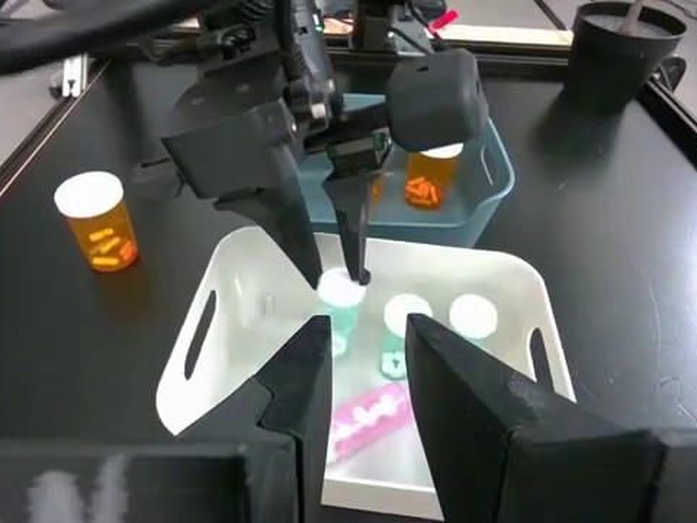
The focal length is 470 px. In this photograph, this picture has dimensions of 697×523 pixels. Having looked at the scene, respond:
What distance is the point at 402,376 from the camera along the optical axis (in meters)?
0.310

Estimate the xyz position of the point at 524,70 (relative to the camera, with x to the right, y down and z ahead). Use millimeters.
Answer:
(242, -263, 649)

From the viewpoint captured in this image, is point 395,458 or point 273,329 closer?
point 395,458

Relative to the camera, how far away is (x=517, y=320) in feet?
0.948

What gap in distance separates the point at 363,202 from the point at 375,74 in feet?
1.457

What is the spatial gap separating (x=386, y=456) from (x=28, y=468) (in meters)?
0.264

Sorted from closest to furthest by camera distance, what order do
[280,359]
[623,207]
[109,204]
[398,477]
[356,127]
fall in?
1. [280,359]
2. [356,127]
3. [398,477]
4. [109,204]
5. [623,207]

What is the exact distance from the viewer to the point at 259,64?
7.40 inches

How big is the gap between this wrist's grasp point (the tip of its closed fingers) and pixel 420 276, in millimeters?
198

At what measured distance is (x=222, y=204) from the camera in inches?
9.61

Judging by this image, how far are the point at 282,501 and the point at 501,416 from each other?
0.030m

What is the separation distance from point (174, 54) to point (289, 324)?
1.574 feet

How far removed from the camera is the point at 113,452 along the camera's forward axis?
3.3 centimetres

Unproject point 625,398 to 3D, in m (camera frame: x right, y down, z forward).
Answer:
(0.180, 0.089, 0.311)

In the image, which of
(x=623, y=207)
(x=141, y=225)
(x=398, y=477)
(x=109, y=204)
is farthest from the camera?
(x=623, y=207)

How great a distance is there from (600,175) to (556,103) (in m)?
0.152

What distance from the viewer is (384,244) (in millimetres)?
288

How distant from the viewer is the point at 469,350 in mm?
85

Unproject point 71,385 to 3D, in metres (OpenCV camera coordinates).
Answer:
(-0.178, 0.080, 0.296)

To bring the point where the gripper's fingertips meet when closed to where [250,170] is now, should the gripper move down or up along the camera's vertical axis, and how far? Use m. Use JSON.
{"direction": "up", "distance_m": 0.051}

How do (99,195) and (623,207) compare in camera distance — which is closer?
(99,195)

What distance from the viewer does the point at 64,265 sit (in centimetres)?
36.6

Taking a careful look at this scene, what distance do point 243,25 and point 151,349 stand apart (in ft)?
0.723

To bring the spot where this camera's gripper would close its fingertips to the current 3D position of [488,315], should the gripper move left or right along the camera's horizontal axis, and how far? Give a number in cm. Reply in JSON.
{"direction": "right", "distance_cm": 7.3}

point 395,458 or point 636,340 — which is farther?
point 636,340

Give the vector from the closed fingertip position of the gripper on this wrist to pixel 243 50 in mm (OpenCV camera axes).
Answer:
(-52, -108, 90)

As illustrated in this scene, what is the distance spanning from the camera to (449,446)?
0.079 m
